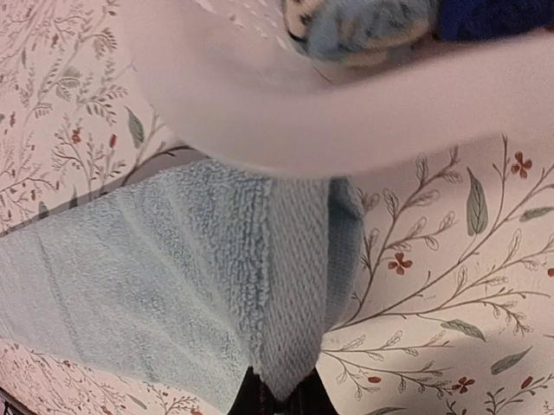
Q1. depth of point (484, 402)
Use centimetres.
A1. 13.7

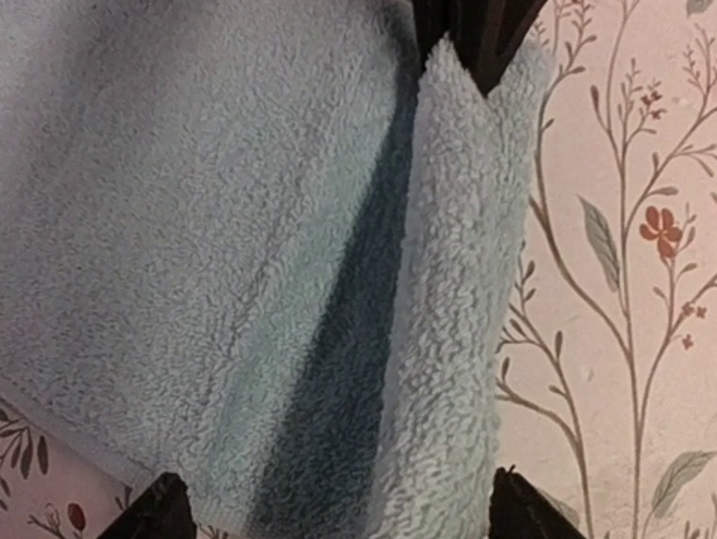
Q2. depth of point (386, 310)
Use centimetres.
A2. 11.9

